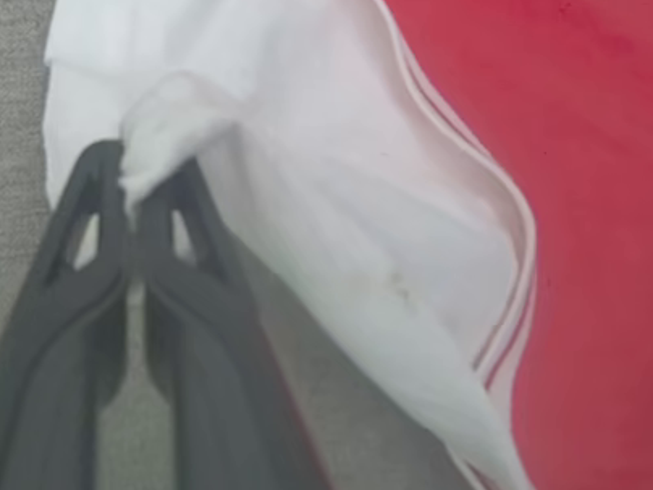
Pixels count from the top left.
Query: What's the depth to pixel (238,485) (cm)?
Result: That's 6.6cm.
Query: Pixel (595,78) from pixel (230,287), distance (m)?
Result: Just about 0.170m.
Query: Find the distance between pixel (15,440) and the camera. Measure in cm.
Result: I'd estimate 6.2cm.
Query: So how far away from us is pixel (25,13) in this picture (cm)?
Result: I'd say 16.6cm.
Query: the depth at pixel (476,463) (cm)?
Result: Its depth is about 16.9cm.
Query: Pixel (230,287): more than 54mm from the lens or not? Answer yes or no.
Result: Yes.
